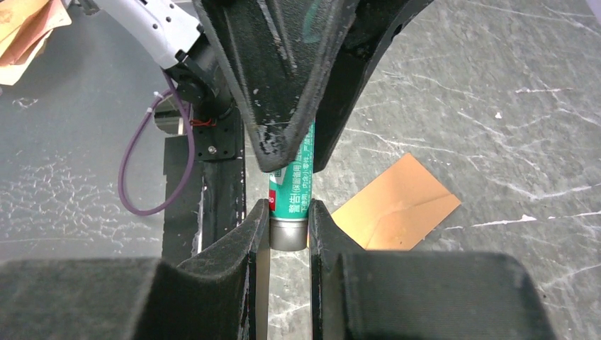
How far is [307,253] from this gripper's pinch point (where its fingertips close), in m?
0.306

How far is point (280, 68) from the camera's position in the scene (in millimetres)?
108

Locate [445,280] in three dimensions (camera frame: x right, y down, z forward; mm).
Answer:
(15, 12, 32)

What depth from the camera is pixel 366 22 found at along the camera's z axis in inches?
5.48

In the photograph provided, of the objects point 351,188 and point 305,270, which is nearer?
point 305,270

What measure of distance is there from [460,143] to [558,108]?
199 millimetres

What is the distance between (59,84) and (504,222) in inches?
30.68

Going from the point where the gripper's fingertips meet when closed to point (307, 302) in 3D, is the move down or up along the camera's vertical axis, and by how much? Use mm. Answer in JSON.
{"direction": "down", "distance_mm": 163}

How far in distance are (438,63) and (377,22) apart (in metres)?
0.493

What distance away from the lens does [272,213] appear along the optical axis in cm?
13.4

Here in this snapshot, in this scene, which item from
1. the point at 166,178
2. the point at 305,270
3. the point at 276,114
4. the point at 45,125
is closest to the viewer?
the point at 276,114

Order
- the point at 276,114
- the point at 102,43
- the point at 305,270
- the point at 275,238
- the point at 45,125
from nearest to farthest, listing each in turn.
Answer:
the point at 276,114, the point at 275,238, the point at 305,270, the point at 45,125, the point at 102,43

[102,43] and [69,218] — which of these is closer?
[69,218]

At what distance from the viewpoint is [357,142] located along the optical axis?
0.504 metres

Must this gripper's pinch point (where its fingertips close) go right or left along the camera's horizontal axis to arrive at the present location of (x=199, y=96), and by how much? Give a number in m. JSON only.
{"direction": "left", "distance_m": 0.138}

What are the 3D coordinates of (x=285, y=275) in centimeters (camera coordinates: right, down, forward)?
(-2.9, 14.9, 42.7)

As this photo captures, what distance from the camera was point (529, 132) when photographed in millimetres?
511

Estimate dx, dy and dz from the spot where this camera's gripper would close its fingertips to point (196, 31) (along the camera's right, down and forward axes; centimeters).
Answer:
(-13.2, -19.2, 23.7)

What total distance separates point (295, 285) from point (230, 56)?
0.370 metres

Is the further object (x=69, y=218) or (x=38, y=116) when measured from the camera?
(x=38, y=116)

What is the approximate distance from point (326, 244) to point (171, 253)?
40.7cm

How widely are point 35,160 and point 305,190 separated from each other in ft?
1.855

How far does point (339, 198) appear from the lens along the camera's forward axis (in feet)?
1.536

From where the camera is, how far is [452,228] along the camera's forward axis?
452 millimetres

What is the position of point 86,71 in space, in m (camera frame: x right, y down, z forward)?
(-0.401, -0.177, 0.556)

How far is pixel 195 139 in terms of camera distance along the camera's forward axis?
19.43 inches

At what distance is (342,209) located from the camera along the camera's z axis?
0.460 metres
